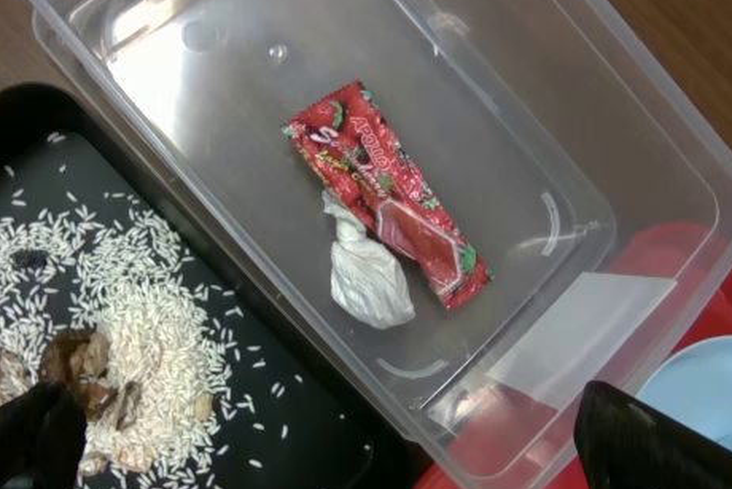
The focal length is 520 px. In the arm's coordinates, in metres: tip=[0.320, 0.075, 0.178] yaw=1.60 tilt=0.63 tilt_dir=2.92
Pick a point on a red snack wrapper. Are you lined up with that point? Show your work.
Red snack wrapper: at (341, 134)
Spot straight below the gripper: (266, 340)
Error right in the image ≈ 0.036 m
Error up in the image ≈ 0.110 m
Image right, in the arm's axes = (cos(yaw), sin(yaw)) = (cos(1.60), sin(1.60)) = (-0.029, 1.000)
Image up, in the arm's axes = (-sin(yaw), cos(yaw)) = (-1.000, -0.029)
Move = error right × image right + error up × image up = 0.036 × (-0.029, 1.000) + 0.110 × (-1.000, -0.029) = (-0.111, 0.033) m
New position = tip + move = (0.320, 0.075) + (-0.111, 0.033) = (0.209, 0.108) m
Length of the move = √((-0.111)² + 0.033²) = 0.116 m
Lined up (within 0.02 m)? 0.116 ≥ 0.02, so no
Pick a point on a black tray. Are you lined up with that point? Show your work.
Black tray: at (341, 454)
Spot straight below the gripper: (266, 340)
Error right in the image ≈ 0.041 m
Error up in the image ≈ -0.061 m
Image right, in the arm's axes = (cos(yaw), sin(yaw)) = (cos(1.60), sin(1.60)) = (-0.029, 1.000)
Image up, in the arm's axes = (-sin(yaw), cos(yaw)) = (-1.000, -0.029)
Move = error right × image right + error up × image up = 0.041 × (-0.029, 1.000) + (-0.061) × (-1.000, -0.029) = (0.060, 0.043) m
New position = tip + move = (0.320, 0.075) + (0.060, 0.043) = (0.380, 0.118) m
Length of the move = √(0.060² + 0.043²) = 0.074 m
Lined up (within 0.02 m)? 0.074 ≥ 0.02, so no
